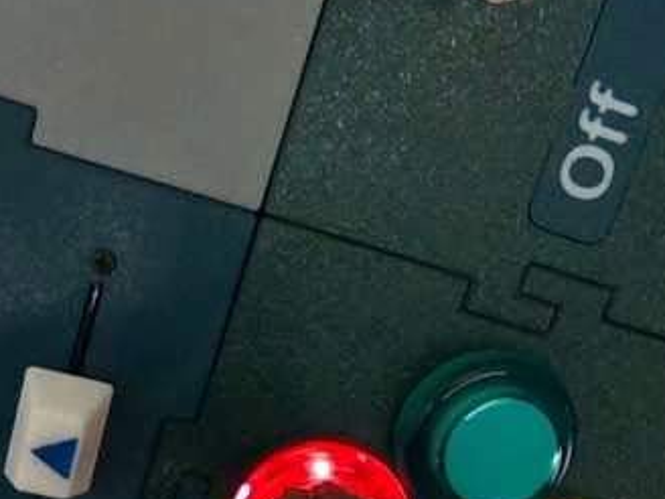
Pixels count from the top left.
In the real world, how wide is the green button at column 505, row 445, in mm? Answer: 20 millimeters
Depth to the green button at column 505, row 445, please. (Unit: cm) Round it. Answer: 15 centimeters
